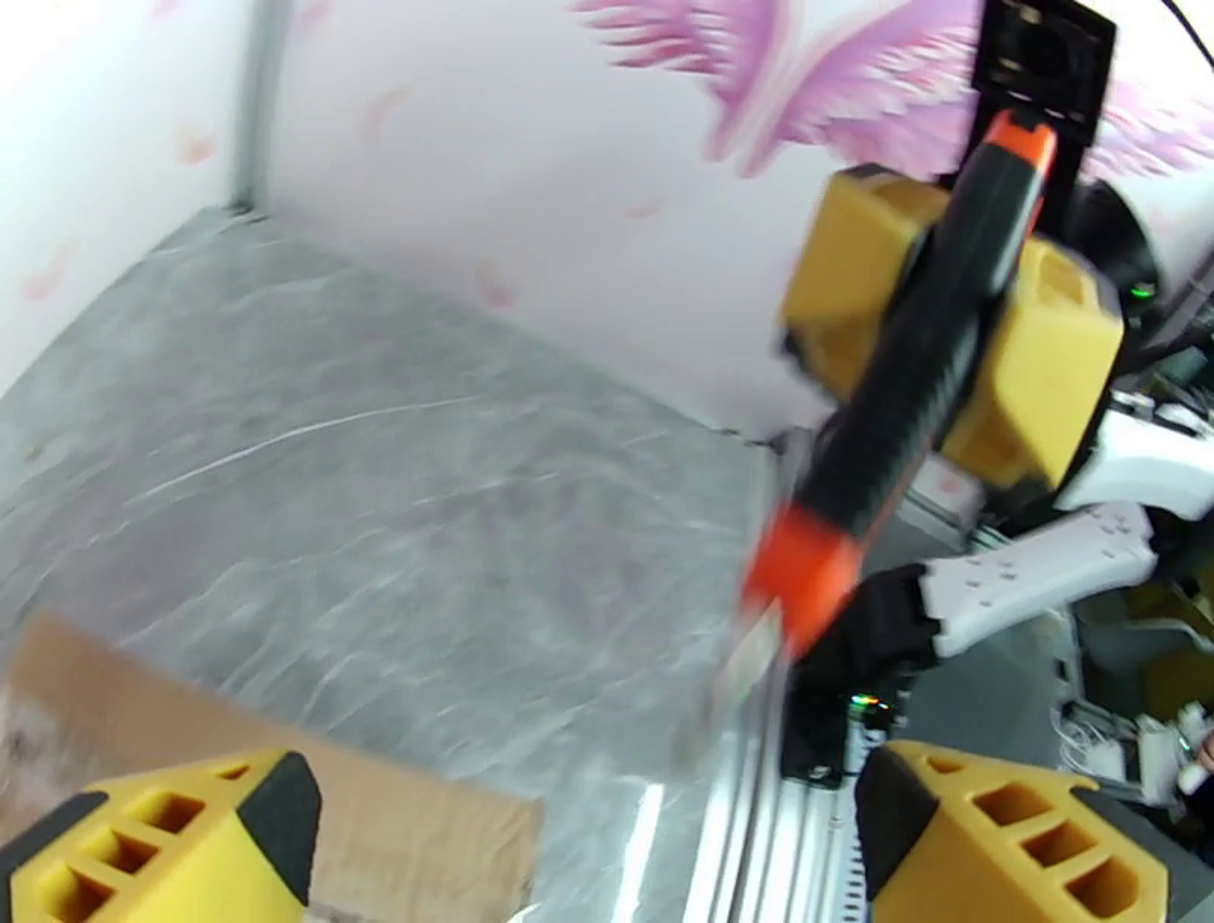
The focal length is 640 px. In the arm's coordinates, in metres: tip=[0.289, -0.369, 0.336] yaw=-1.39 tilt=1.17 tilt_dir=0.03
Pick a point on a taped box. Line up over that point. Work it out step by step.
Taped box: pixel (415, 847)
Spot straight below the gripper: (458, 845)
Gap right in the image ≈ -0.017 m
Gap up in the image ≈ -0.003 m
Image right, in the arm's axes = (cos(yaw), sin(yaw)) = (cos(-1.39), sin(-1.39)) = (0.180, -0.984)
Image up, in the arm's axes = (-sin(yaw), cos(yaw)) = (0.984, 0.180)
Move = gap right × image right + gap up × image up = -0.017 × (0.180, -0.984) + (-0.003) × (0.984, 0.180) = (-0.006, 0.016) m
Target = tip + move = (0.289, -0.369) + (-0.006, 0.016) = (0.283, -0.353) m
Distance to move = √((-0.006)² + 0.016²) = 0.017 m
Lined up before moving (within 0.02 m)? 0.017 < 0.02, so yes
